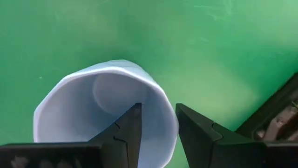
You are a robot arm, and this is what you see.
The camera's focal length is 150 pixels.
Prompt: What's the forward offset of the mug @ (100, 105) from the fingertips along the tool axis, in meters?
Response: Roughly 0.044 m

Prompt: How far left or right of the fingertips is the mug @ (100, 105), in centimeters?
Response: 6.1 cm left

